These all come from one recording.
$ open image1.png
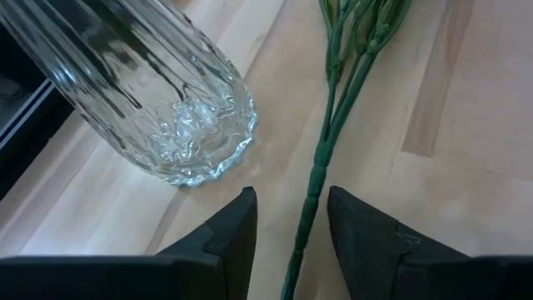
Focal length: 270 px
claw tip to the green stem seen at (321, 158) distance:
24 mm
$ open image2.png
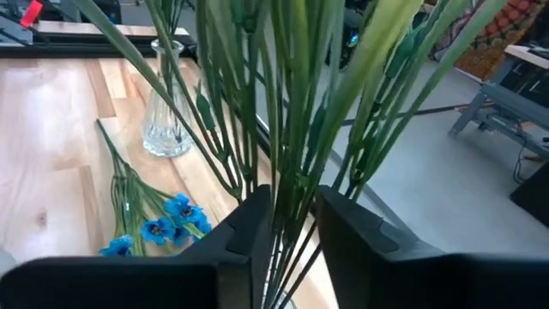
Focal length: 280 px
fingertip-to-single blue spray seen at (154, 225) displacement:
left: 122 mm / down: 101 mm / forward: 124 mm
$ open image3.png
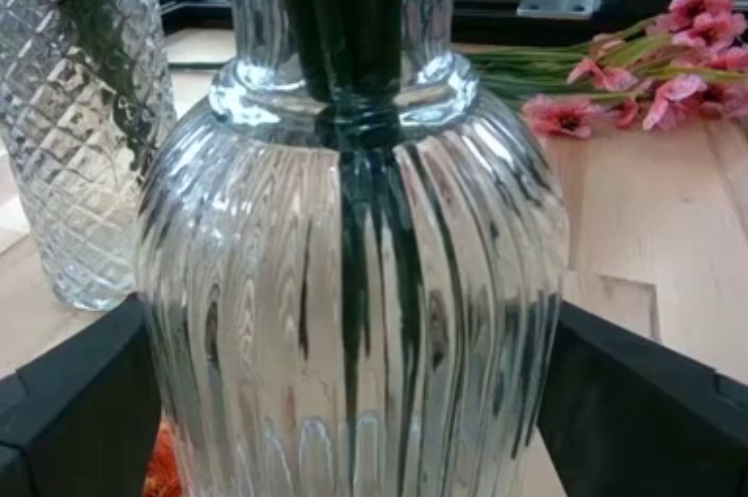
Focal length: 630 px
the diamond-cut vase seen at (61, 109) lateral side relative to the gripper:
left
